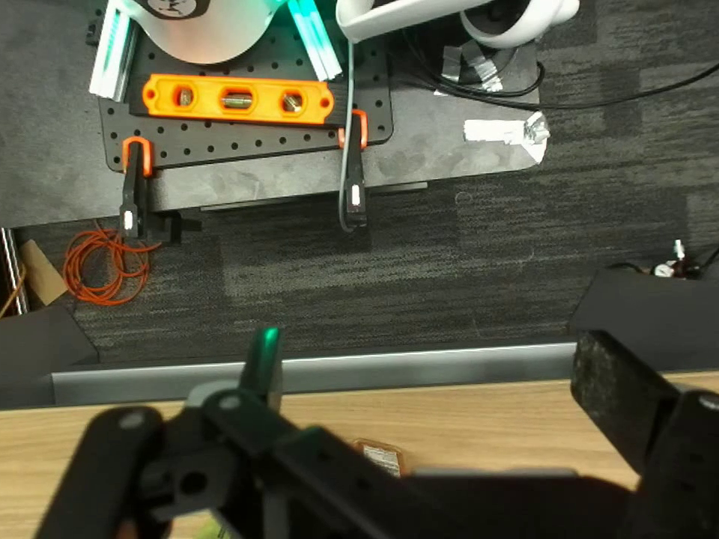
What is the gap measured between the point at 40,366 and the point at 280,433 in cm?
133.2

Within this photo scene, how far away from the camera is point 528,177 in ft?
4.815

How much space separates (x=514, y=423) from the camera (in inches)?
18.05

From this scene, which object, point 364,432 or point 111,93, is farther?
point 111,93

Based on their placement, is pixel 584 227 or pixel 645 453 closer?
pixel 645 453

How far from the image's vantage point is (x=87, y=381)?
121.7 centimetres

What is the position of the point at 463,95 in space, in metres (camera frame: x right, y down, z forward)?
(0.104, -0.175, 0.562)

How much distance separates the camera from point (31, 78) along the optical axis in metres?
0.578

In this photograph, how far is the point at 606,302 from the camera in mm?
1385

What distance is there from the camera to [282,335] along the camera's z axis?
152.3cm

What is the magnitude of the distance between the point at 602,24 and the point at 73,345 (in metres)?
1.611

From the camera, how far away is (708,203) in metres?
1.464

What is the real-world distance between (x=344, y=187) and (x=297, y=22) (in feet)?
0.540

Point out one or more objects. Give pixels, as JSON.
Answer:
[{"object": "spice jar", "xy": [381, 454]}]

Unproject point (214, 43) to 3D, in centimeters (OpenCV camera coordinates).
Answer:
(-13.5, -21.1, 50.5)

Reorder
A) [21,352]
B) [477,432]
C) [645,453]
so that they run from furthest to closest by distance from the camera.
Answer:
[21,352] > [477,432] > [645,453]

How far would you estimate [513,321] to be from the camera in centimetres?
149.4

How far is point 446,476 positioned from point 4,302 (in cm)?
165.4
